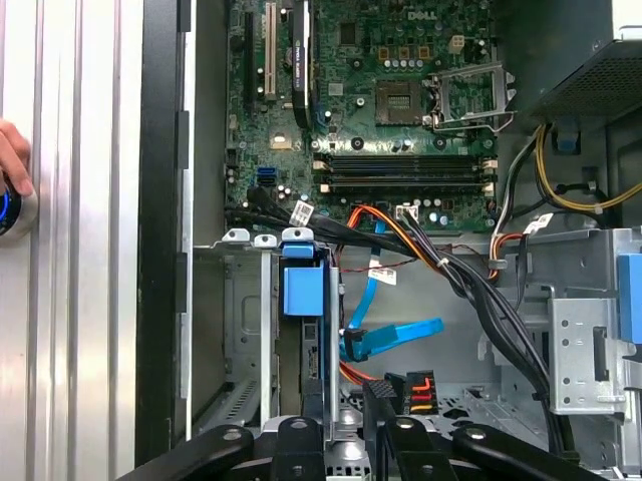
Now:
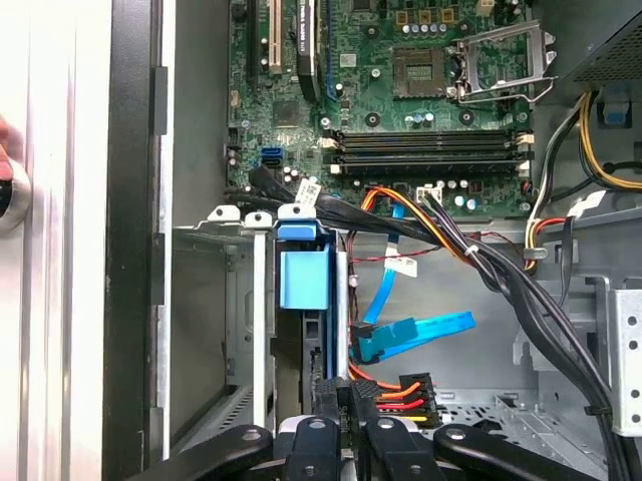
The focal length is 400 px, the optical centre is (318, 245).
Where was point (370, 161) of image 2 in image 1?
[355, 181]
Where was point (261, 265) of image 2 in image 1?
[267, 278]
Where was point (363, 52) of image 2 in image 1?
[349, 82]
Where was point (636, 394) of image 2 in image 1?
[567, 381]
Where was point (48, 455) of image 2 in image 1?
[55, 450]
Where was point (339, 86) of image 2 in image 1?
[328, 113]
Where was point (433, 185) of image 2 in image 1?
[411, 204]
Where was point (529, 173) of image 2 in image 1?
[493, 194]
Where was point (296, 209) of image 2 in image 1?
[297, 232]
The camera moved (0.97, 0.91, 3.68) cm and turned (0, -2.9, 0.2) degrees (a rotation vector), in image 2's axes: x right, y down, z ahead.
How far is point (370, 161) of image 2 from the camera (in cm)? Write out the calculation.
In image 1: (355, 181)
Lens distortion: small
Corrected for the turn = (355, 181) rotated by (0, 2.9, -0.2) degrees = (375, 180)
Disparity in y = 180 - 161 = 19 px
Pixels from centre = 180 - 245 = -65 px
Depth = (focal length * move down - pixels from centre * move ahead) / disparity = (400 * 0.91 - (-65) * 3.68) / 19 = (364 - (-239.2)) / 19 = 603.2 / 19 = 31.7 cm
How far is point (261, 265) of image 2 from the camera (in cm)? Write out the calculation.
In image 1: (267, 278)
Lens distortion: small
Corrected for the turn = (267, 278) rotated by (0, 2.9, -0.2) degrees = (288, 278)
Disparity in x = 288 - 261 = 27 px
Pixels from centre = 288 - 318 = -30 px
Depth = (focal length * move right - pixels from centre * move ahead) / disparity = (400 * 0.97 - (-30) * 3.68) / 27 = (388 - (-110.4)) / 27 = 498.4 / 27 = 18.5 cm
